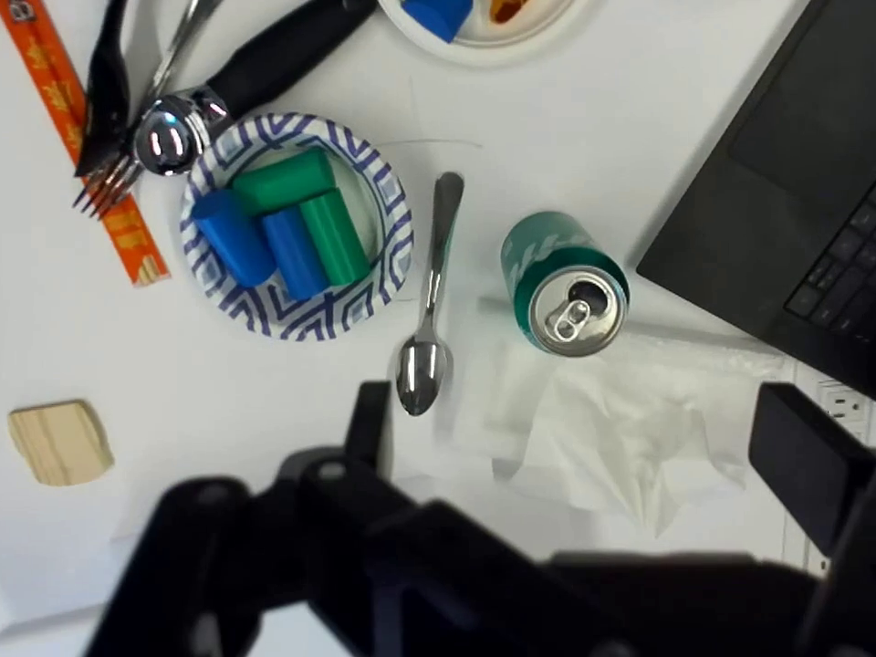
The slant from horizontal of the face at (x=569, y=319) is 10 deg.
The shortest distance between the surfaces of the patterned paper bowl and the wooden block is 16 cm.
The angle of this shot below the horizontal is 69 deg.
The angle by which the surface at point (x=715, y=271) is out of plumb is 89 deg.
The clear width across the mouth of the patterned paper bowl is 13 cm.
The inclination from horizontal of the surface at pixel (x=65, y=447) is 2 deg.
